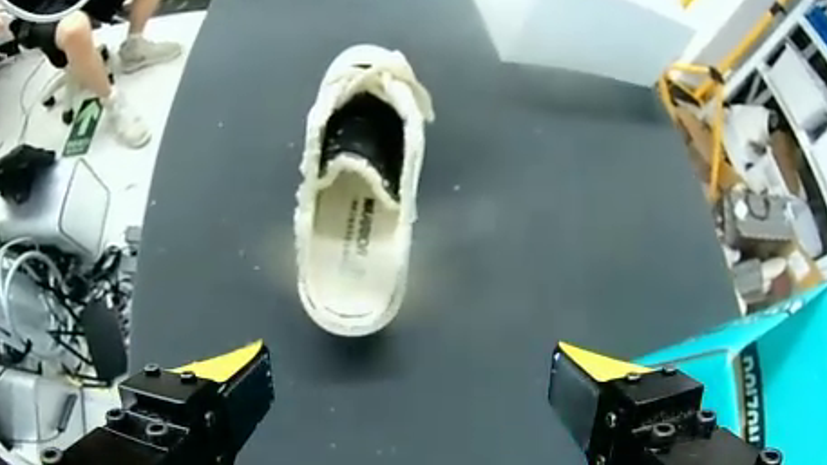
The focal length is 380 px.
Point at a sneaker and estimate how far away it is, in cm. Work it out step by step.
Position in the image: (355, 196)
Edges: (300, 181), (416, 199)
Size in the image = √((416 - 300)² + (199 - 181)²) = 117 px
Real size ≈ 7.8 cm
Distance from the camera = focal length × real size / size in the image = 380 × 7.8 / 117 = 25.3 cm
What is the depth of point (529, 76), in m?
0.45
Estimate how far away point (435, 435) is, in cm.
25.1
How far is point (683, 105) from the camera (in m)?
1.82
